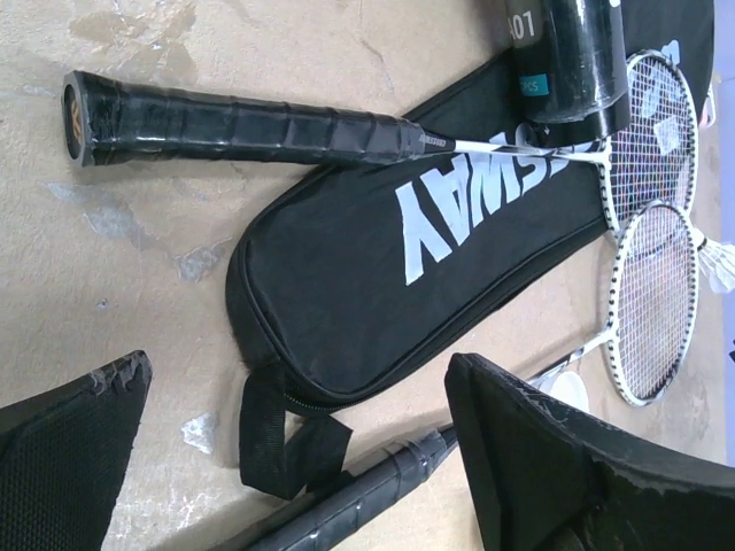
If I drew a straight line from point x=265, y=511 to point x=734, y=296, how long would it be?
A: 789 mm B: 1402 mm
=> A
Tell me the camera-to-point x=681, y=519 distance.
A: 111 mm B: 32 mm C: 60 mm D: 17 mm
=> C
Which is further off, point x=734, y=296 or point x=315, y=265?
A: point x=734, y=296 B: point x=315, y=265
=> A
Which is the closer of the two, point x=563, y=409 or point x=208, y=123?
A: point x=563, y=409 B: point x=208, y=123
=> A
